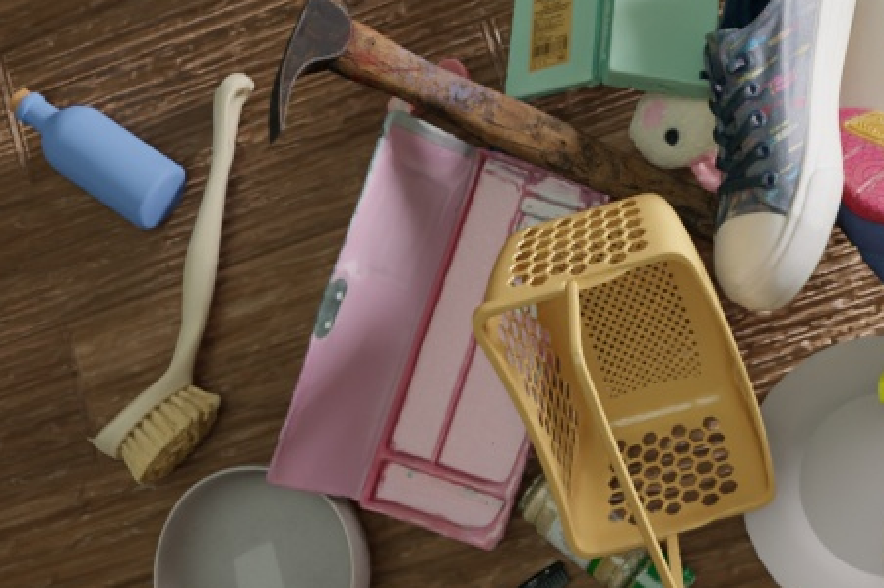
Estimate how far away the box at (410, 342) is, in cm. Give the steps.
Opposite edges: (493, 151), (382, 515)
Actual size parallel to the image plane ≈ 22.9 cm
Size in the image = sqrt((493 - 382)^2 + (515 - 151)^2) = 381 px
Focal length ≈ 1810 px
Depth = focal length * actual size / size in the image = 1810 * 22.9 / 381 = 108.8 cm
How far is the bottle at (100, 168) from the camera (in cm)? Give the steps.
Opposite edges: (15, 98), (174, 207)
Actual size parallel to the image plane ≈ 12.7 cm
Size in the image = sqrt((174 - 15)^2 + (207 - 98)^2) = 193 px
Depth = focal length * actual size / size in the image = 1810 * 12.7 / 193 = 119.1 cm
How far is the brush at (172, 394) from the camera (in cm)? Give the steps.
Opposite edges: (252, 82), (121, 462)
Actual size parallel to the image plane ≈ 26.0 cm
Size in the image = sqrt((252 - 121)^2 + (462 - 82)^2) = 402 px
Depth = focal length * actual size / size in the image = 1810 * 26.0 / 402 = 117.1 cm
